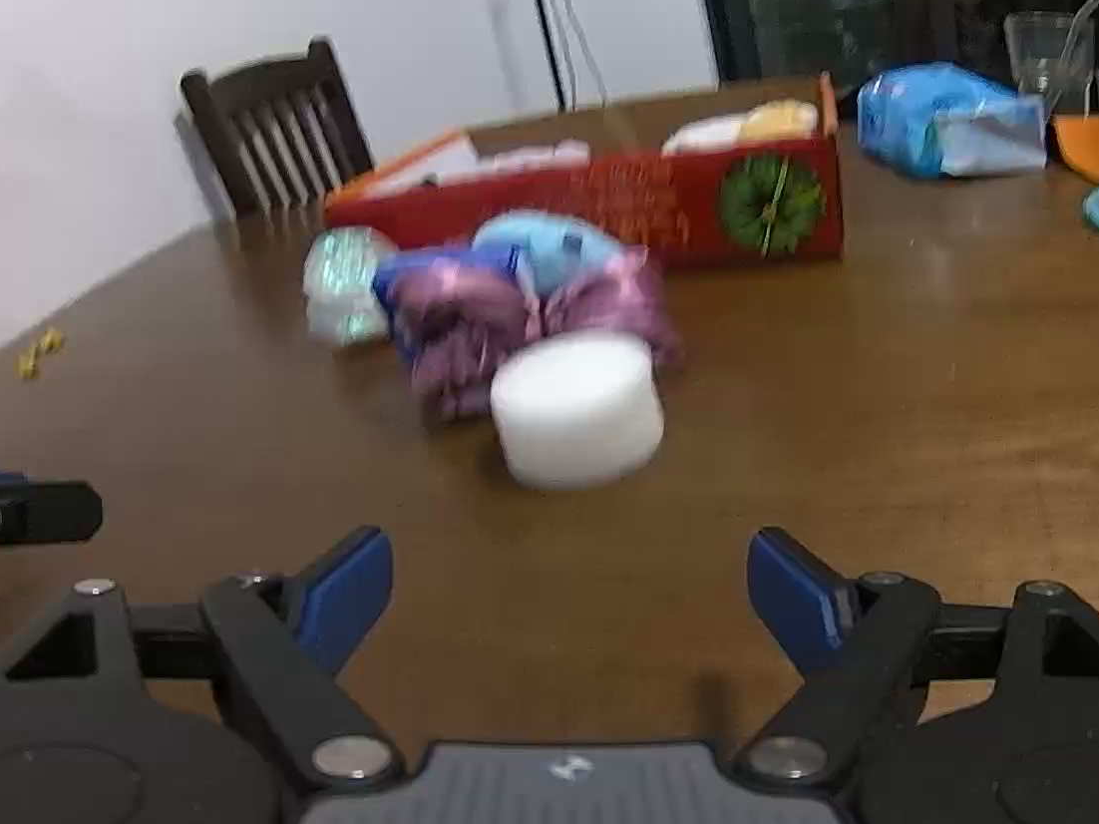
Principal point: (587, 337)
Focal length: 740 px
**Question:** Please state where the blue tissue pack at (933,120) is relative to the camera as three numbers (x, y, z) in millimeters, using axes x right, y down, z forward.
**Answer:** (254, -174, 460)

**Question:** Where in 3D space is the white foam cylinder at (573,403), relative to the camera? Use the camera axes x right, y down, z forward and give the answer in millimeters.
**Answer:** (0, 12, 249)

